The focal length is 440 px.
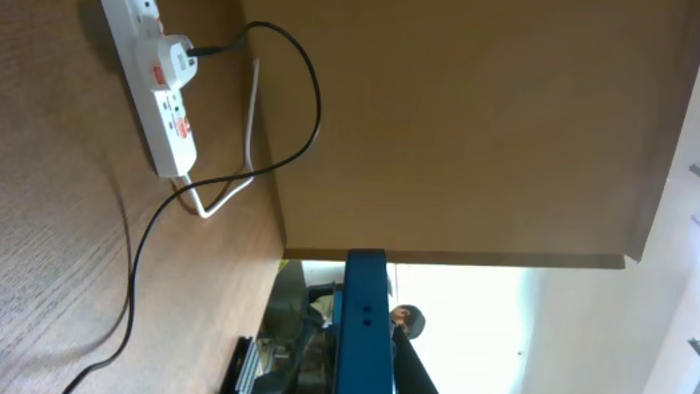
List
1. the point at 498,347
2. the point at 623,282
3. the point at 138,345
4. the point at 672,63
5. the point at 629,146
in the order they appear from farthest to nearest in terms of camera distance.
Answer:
the point at 498,347, the point at 623,282, the point at 629,146, the point at 672,63, the point at 138,345

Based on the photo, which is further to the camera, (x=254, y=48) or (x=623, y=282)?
(x=623, y=282)

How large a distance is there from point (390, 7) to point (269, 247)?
0.52 m

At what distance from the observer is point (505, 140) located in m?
0.85

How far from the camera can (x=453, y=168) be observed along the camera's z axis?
89.5 cm

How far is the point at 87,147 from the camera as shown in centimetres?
38.7

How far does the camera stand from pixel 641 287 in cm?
289.2

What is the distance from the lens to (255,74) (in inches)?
33.42

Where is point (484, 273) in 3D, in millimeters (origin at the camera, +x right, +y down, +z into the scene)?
(955, 540, 3042)

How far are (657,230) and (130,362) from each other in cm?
311.8

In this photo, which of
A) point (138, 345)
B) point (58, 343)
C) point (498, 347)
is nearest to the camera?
point (58, 343)

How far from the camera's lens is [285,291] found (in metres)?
3.09

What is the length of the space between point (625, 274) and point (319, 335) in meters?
3.39

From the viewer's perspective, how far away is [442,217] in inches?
37.89

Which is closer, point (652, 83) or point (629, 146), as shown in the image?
point (652, 83)

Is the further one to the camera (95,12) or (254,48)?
(254,48)

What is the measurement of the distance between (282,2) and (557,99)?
0.54m

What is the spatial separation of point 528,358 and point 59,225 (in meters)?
3.67

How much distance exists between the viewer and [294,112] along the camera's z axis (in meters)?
0.89

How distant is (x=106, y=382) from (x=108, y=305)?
70 millimetres

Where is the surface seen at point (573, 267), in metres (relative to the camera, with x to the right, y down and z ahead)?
(0.518, 0.164, 0.980)

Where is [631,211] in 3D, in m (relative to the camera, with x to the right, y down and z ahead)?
(0.590, 0.031, 0.883)

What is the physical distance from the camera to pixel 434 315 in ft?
10.82
